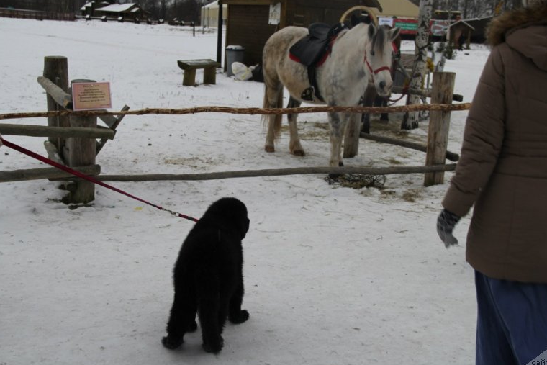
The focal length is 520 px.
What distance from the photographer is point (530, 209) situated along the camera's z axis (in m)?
2.06

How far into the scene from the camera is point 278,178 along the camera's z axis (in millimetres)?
7138

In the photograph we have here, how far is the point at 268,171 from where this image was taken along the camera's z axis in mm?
6340

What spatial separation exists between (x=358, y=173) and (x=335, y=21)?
11657mm

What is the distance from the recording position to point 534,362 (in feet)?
6.71

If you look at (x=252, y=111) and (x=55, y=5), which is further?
(x=55, y=5)

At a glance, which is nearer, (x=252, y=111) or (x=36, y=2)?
(x=252, y=111)

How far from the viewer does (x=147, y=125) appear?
930 centimetres

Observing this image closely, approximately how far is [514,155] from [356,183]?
496cm

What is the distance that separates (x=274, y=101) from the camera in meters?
8.76

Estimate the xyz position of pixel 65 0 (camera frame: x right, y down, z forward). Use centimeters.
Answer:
(-2920, -2560, 7301)

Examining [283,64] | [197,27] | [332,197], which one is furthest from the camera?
[197,27]

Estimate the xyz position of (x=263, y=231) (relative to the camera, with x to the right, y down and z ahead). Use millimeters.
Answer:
(-100, 506, 5372)

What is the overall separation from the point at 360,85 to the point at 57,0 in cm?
7793

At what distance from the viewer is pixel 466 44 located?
46.4m

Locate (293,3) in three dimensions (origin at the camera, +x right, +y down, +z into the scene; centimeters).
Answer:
(60, -542, 1576)

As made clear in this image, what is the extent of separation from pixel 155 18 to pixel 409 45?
4628 cm

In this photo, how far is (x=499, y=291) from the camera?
2138 mm

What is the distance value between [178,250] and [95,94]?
2034mm

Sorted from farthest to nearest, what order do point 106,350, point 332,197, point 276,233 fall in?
point 332,197, point 276,233, point 106,350

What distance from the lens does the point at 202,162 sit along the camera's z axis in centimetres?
759

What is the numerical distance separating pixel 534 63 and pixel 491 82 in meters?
0.16

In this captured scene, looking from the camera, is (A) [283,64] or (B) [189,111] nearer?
(B) [189,111]
